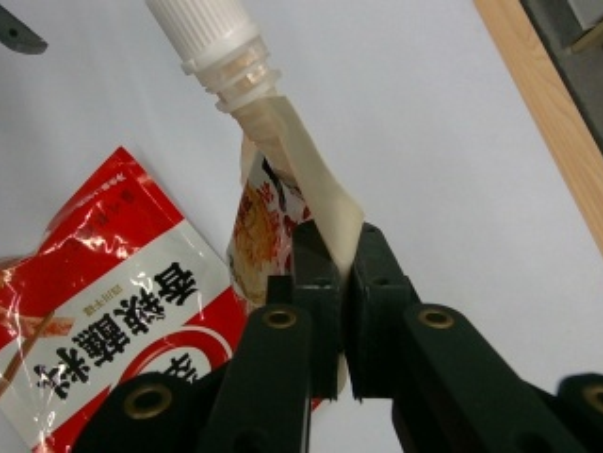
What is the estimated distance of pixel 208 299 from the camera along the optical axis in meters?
0.29

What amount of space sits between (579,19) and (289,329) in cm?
164.0

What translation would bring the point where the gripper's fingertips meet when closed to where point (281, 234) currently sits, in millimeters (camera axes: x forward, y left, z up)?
(11, 14, 4)

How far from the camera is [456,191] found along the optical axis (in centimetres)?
36.1

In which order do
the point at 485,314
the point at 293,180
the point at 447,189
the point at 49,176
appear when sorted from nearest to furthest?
the point at 293,180 → the point at 49,176 → the point at 485,314 → the point at 447,189

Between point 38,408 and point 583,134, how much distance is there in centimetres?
54.1

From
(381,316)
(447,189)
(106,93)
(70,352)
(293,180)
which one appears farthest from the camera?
(447,189)

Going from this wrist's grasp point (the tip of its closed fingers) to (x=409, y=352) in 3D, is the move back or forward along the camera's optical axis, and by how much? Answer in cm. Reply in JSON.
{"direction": "back", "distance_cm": 4.5}

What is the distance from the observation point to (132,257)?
0.27 m

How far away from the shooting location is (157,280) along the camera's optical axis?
0.28 metres

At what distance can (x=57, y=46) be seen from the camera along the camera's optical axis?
0.31 metres

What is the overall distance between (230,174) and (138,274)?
3.97 inches

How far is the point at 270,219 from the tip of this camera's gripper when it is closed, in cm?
2.5

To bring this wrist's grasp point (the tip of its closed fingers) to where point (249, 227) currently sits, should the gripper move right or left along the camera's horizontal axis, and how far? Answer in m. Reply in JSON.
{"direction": "left", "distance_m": 0.026}

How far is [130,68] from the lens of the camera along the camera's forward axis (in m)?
0.32

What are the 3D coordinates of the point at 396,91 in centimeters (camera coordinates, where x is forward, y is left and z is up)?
(37.4, -8.7, 12.3)

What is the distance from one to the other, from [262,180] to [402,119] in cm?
27.7

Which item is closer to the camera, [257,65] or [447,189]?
[257,65]

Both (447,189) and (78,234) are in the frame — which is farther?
(447,189)

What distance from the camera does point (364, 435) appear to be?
11.44 inches

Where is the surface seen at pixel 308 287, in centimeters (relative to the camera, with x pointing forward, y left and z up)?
(7.7, -0.1, -1.2)

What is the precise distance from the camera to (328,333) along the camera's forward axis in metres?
0.08

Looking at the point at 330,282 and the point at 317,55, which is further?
the point at 317,55

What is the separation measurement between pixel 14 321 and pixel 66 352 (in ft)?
0.12

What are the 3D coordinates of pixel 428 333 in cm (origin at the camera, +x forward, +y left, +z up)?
(6.7, -2.1, -1.7)

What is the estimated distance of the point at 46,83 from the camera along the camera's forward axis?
11.85 inches

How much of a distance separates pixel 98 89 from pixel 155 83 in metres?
0.04
